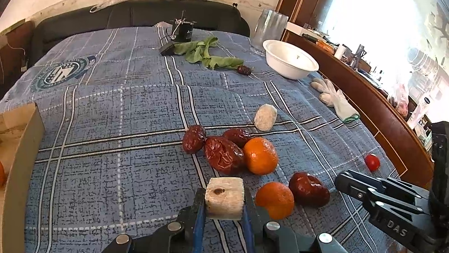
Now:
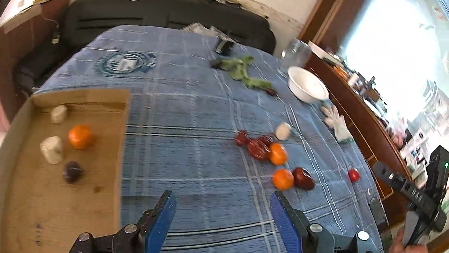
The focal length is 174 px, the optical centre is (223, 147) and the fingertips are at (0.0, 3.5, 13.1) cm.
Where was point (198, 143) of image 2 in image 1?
[123, 161]
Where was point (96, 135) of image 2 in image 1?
[7, 171]
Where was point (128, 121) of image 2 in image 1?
[40, 144]
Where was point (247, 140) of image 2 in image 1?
[201, 141]
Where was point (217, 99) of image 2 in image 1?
[157, 88]
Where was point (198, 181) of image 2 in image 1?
[117, 229]
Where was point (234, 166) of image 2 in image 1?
[182, 192]
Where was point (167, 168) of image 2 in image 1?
[73, 210]
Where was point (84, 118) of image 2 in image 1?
[5, 150]
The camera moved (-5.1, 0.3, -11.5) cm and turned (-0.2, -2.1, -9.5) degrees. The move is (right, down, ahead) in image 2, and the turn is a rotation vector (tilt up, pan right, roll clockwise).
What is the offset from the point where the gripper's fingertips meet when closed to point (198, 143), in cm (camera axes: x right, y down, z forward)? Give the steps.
In image 1: (123, 161)
Lens distortion: too large to triangulate
Depth ≈ 25.5 cm
Right of the camera = (x − centre x) × depth / focal length = (198 − 223) × 25.5 / 174 = -3.7 cm
Down from the camera = (y − centre y) × depth / focal length = (143 − 147) × 25.5 / 174 = -0.6 cm
From the fingertips = (right, down, depth) − fingertips = (-3.7, -0.6, 25.5) − (0.0, 3.5, 13.1) = (-3.7, -4.1, 12.4) cm
Would the fingertips close on that exact spot? no
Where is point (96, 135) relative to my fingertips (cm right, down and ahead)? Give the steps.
In image 1: (7, 171)
Lens distortion: too large to triangulate
Depth ≈ 19.3 cm
Right of the camera ≈ -17.7 cm
Down from the camera ≈ -1.7 cm
From the fingertips = (right, down, depth) − fingertips = (-17.7, -1.7, 19.3) − (0.0, 3.5, 13.1) = (-17.7, -5.2, 6.2) cm
Would the fingertips close on that exact spot? no
